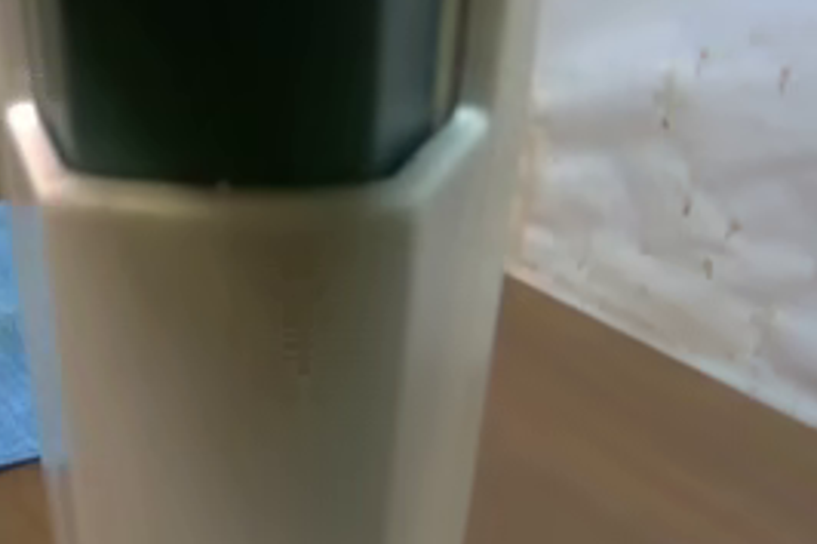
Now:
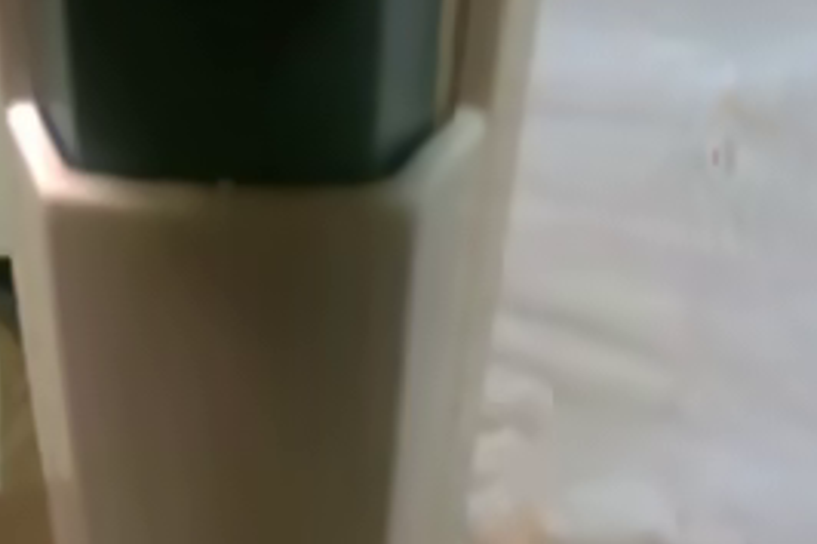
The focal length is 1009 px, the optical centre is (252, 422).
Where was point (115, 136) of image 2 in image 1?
on the gripper
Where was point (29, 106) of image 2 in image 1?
on the gripper
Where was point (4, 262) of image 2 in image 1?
out of view
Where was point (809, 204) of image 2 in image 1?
out of view
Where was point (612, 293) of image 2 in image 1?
out of view
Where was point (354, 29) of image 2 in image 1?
on the gripper
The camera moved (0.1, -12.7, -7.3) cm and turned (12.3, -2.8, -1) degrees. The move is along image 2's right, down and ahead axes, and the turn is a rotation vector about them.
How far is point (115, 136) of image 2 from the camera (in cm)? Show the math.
Match in image 1: it moves with the camera, so can't triangulate
Estimated depth ≈ 4.8 cm
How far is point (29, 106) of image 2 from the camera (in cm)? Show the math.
Match in image 1: it moves with the camera, so can't triangulate
Estimated depth ≈ 5.0 cm
